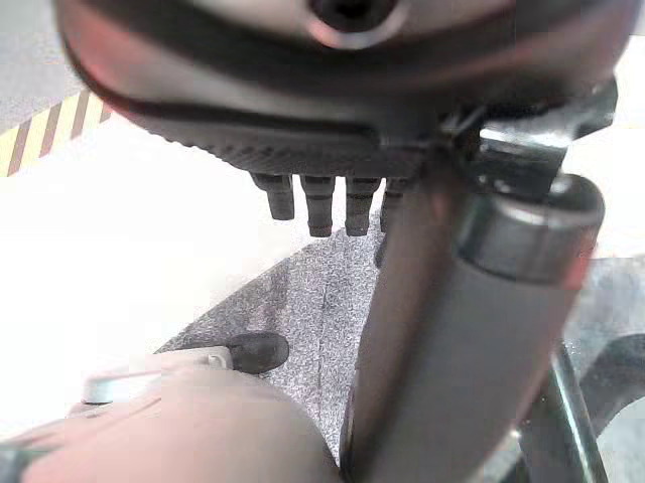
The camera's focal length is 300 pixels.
The image puts the spot at (298, 320) at a depth of 59.0 centimetres.
The spot at (192, 423) appears at a camera distance of 11.9 centimetres.
Between the spot at (298, 320) and the spot at (406, 443), the distance is 53.2 centimetres.
Along the camera's viewing axis, the spot at (441, 406) is 6.8 centimetres out.
